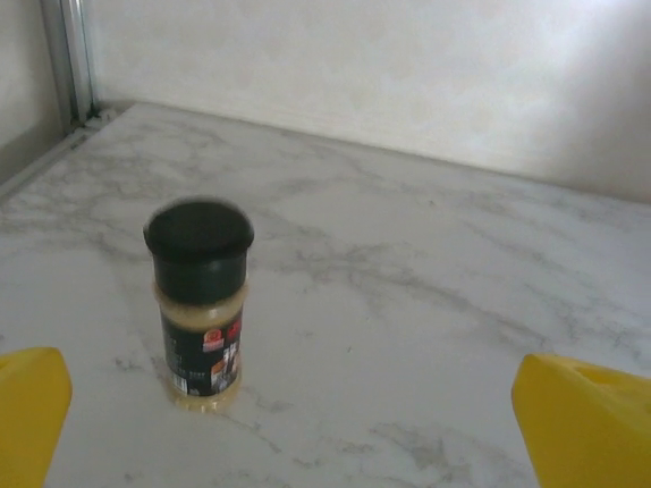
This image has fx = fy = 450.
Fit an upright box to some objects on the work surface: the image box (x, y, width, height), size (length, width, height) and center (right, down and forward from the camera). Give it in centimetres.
- spice jar with black lid: [144, 197, 110, 215], [3.8, 3.5, 10.6], [-5.7, 3.5, 19.9] cm

